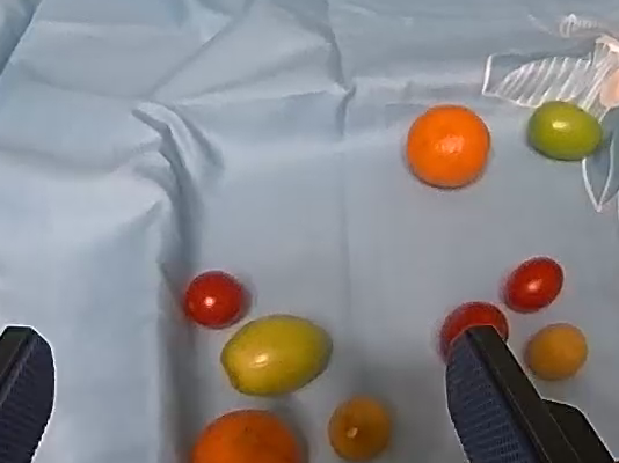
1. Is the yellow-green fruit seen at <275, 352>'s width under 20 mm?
no
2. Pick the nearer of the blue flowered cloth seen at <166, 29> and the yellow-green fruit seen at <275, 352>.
yellow-green fruit
